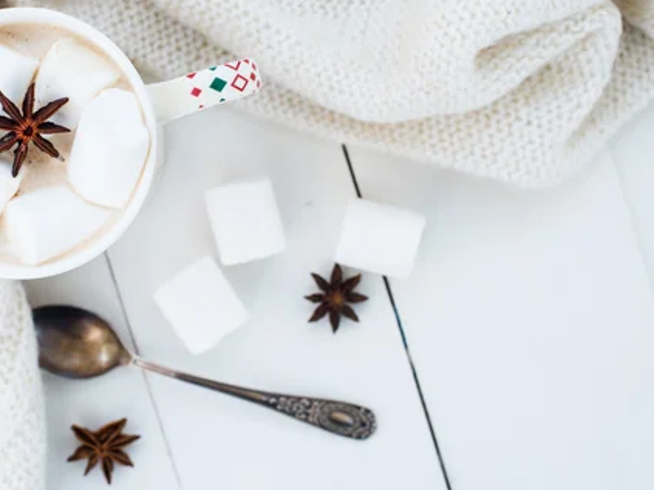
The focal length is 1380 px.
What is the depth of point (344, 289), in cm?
53.9
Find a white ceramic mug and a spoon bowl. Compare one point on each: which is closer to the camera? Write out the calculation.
White ceramic mug: pixel (147, 98), depth ≈ 43.5 cm
Spoon bowl: pixel (76, 342), depth ≈ 53.8 cm
Compare the depths: 43.5 < 53.8
Answer: white ceramic mug
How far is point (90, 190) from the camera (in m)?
0.433
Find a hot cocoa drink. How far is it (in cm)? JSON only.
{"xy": [25, 142], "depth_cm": 43.8}
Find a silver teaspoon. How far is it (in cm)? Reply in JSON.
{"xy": [107, 353], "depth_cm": 53.8}
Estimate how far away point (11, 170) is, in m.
0.439
